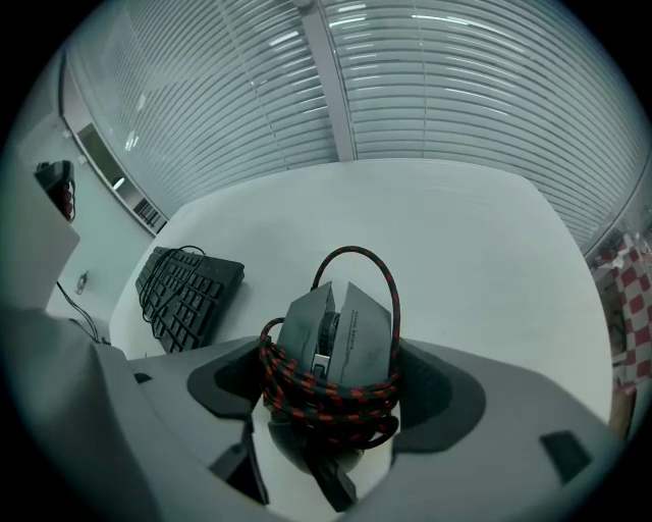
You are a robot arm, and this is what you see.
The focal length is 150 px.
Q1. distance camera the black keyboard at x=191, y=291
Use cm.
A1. 16.1 centimeters

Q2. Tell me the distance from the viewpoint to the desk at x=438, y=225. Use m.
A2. 0.160 meters

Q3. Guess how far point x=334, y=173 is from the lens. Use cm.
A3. 27.9 centimeters

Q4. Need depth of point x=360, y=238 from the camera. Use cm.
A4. 17.7 centimeters

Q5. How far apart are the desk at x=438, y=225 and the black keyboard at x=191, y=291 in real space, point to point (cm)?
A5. 32.4 centimeters

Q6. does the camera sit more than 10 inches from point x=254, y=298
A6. No

